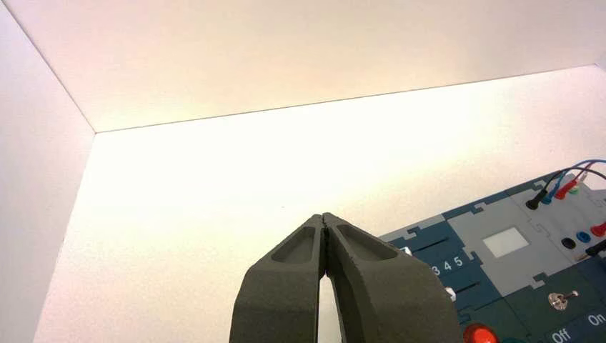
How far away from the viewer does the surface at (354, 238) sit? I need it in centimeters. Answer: 10.6 cm.
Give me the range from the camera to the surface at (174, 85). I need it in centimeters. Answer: 55.6 cm.
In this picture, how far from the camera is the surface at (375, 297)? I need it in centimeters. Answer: 7.1 cm.
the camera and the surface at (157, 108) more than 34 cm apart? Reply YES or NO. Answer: YES.
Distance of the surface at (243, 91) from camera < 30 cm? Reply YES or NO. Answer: NO.
